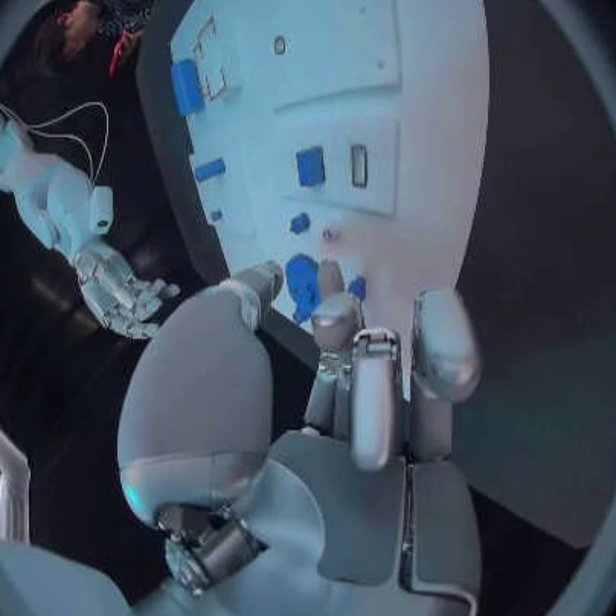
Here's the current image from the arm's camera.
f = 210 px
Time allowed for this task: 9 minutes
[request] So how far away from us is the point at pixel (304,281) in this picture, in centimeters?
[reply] roughly 22.3 centimetres
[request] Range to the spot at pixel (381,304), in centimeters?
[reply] roughly 18.3 centimetres
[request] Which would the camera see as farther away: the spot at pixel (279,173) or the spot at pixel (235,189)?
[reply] the spot at pixel (235,189)
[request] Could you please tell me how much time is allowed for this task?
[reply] 9 minutes
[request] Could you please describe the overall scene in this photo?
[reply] A robotic hand with grey and silver fingers reaches towards a pale board that has several parts on it. Another robotic hand is visible on the left, and part of a person can be seen in the top left corner. The surroundings are mostly dark.
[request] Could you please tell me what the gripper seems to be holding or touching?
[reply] Apparently a blue, irregularly shaped piece.
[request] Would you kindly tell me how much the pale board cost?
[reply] I'm sorry, but I can't tell its price from a photo.
